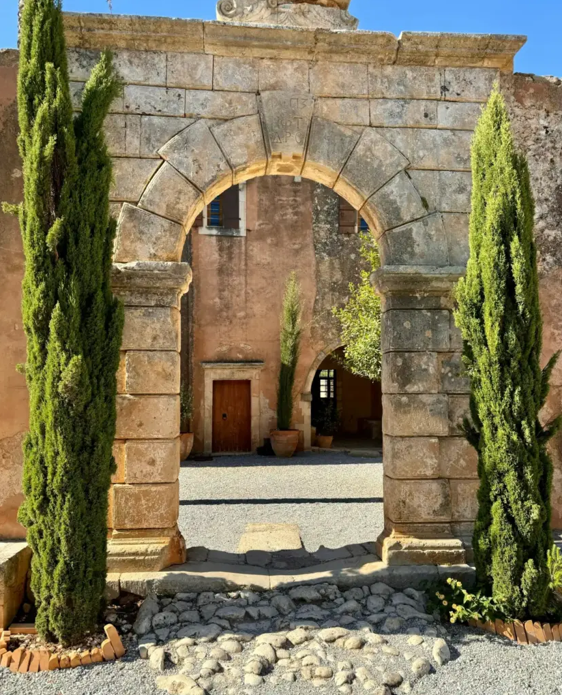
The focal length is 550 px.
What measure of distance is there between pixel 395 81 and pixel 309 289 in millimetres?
9039

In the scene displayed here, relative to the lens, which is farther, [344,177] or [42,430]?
[344,177]

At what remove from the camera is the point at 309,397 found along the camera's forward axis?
537 inches

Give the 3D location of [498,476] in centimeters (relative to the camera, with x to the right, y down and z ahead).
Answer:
(146, 86, 367)

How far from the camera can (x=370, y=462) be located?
12243 millimetres

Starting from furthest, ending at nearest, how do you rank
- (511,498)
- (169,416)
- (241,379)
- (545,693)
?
(241,379) > (169,416) > (511,498) > (545,693)

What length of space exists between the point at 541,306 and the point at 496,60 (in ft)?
6.98

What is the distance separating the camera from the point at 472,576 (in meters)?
4.06

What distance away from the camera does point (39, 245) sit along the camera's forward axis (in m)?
3.47

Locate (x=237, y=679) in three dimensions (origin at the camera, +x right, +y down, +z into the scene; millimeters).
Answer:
(-248, 1877, 3101)

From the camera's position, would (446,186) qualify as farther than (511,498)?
Yes

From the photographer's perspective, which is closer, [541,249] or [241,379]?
[541,249]

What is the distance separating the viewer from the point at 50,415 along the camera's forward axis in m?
3.41

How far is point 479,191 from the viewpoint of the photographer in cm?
395

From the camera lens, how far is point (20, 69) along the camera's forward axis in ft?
11.9

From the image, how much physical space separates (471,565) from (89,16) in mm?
5158

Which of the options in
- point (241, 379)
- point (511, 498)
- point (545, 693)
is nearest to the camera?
point (545, 693)

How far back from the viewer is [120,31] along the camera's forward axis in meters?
4.35

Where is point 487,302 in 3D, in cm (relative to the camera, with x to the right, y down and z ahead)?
(141, -30, 375)

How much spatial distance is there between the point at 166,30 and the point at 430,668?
16.0 ft

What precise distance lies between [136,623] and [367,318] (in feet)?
21.4

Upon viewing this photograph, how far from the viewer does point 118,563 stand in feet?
13.2

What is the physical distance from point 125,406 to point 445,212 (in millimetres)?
3021
